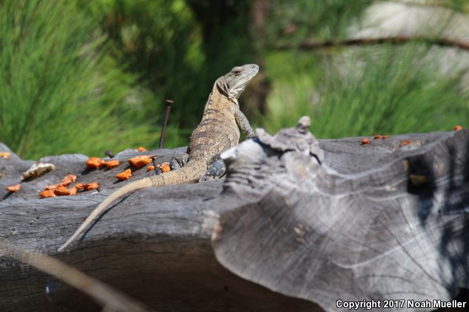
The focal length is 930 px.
Q: Depth-wise, the small wood chip @ [37, 171] or pixel [357, 253]: which comes first?
A: pixel [357, 253]
Q: Length of the straight line joining the small wood chip @ [37, 171] and the iguana @ [200, 141] (centimetres)? Just the number.
A: 36
Q: Depth reading at the iguana @ [200, 141] (centimetres)? Just the number.
A: 182
Q: How much farther off is pixel [408, 85] than pixel [203, 160] (centimetres)? Just the number.
A: 53
Q: How far into the scene is pixel [254, 178], counting from the camera (centimetres)? Just the number.
A: 139
Q: How far is pixel [357, 253] away from pixel [203, 160] (centimetres)? Just the number.
A: 47
Q: need distance pixel [408, 85] to pixel [254, 178]
(Unit: centimetres) Just the number.
A: 102
